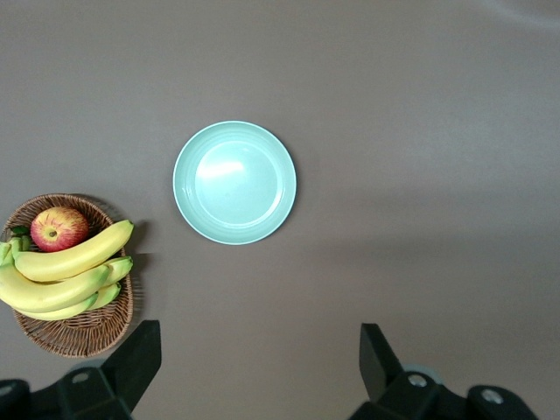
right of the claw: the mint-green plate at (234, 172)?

No

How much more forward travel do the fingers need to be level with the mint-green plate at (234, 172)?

0.407 metres

